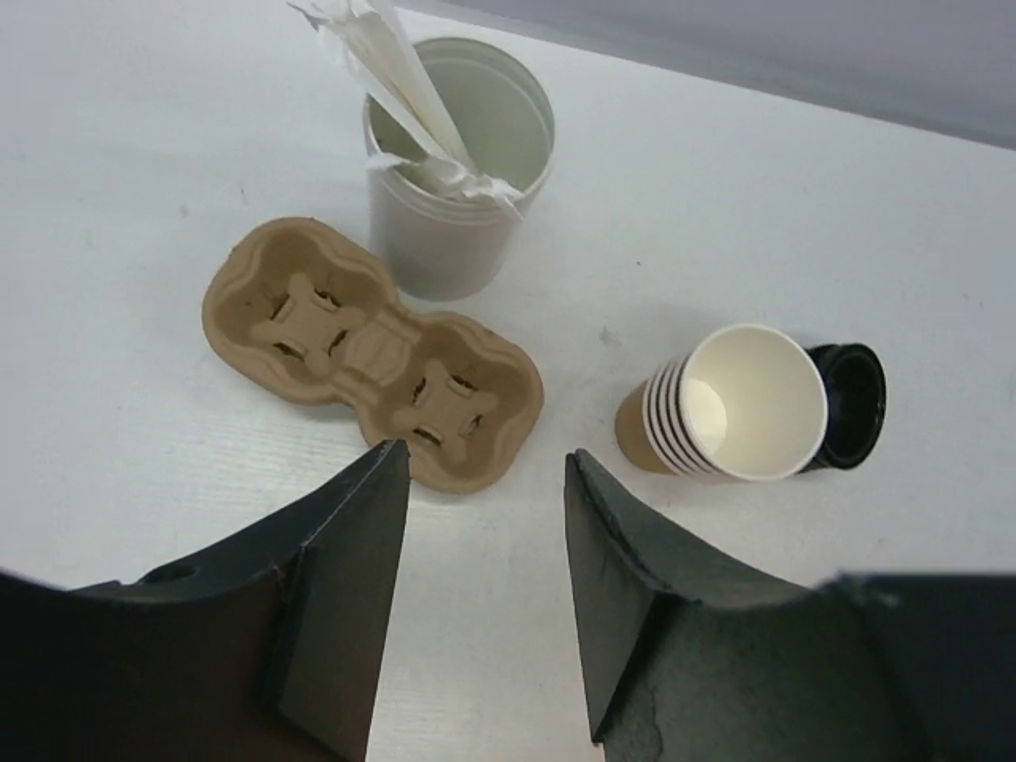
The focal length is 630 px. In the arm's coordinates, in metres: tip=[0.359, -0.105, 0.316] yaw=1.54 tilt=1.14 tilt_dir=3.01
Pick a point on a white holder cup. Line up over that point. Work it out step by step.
White holder cup: at (442, 246)
Going straight down, the gripper lands at: (412, 515)
Offset right in the picture ≈ 0.005 m
Offset up in the picture ≈ 0.154 m
Picture right, in the arm's axes = (cos(yaw), sin(yaw)) = (cos(1.54), sin(1.54)) = (0.031, 1.000)
Picture up, in the arm's axes = (-sin(yaw), cos(yaw)) = (-1.000, 0.031)
Move = offset right × picture right + offset up × picture up = 0.005 × (0.031, 1.000) + 0.154 × (-1.000, 0.031) = (-0.154, 0.010) m
Target = tip + move = (0.359, -0.105) + (-0.154, 0.010) = (0.205, -0.095) m
Length of the move = √((-0.154)² + 0.010²) = 0.154 m
Lined up already (within 0.02 m)? 0.154 ≥ 0.02, so no
